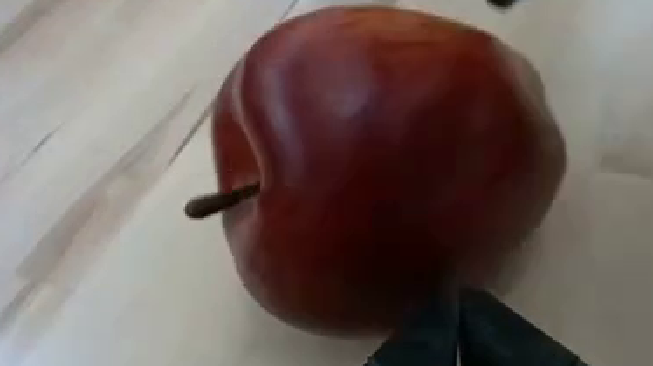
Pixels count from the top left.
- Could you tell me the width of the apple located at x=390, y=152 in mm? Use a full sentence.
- The real width of the apple located at x=390, y=152 is roughly 71 mm.
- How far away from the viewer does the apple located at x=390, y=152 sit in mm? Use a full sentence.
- The distance between the camera and the apple located at x=390, y=152 comes out to 99 mm.
